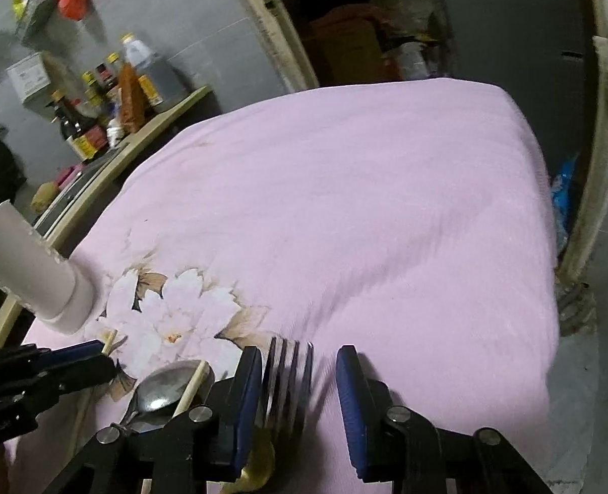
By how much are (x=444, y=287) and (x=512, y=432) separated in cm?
7.1

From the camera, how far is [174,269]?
20.6cm

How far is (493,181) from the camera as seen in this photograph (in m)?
0.159

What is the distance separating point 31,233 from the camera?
0.653 feet

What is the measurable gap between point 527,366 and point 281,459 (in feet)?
0.343

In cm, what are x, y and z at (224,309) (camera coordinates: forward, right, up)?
(16.8, -4.5, -3.5)

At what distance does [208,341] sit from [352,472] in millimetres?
102

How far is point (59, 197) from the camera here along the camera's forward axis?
0.733 meters

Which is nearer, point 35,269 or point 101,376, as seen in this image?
point 101,376

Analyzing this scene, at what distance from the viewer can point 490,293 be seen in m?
0.119

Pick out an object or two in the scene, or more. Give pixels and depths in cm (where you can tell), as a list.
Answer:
- fork (291, 380): 12.5 cm
- holder (26, 274)

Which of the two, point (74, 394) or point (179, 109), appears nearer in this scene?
point (74, 394)

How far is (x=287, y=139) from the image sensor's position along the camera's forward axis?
0.885 ft

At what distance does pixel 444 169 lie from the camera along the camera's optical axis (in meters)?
0.179

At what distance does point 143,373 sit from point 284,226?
126 millimetres

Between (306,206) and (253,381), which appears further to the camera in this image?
(306,206)

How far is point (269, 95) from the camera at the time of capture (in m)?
0.693

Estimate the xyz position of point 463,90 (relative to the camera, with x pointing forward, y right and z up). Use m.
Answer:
(0.242, 0.152, 0.154)
